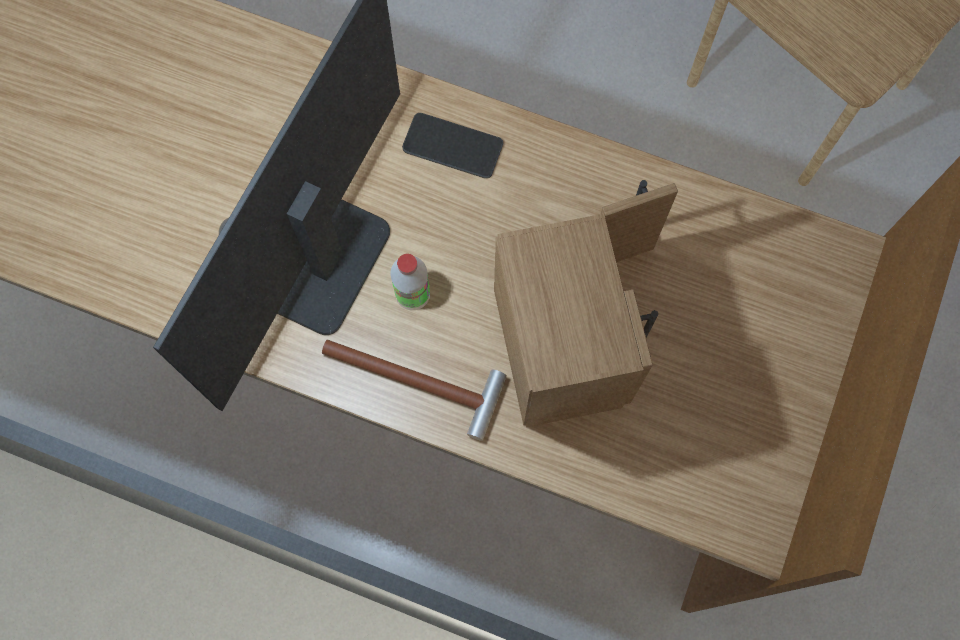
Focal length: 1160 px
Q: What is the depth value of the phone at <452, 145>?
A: 1.96 meters
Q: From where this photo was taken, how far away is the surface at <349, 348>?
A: 1.85 meters
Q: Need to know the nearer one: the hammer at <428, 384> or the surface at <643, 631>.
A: the hammer at <428, 384>
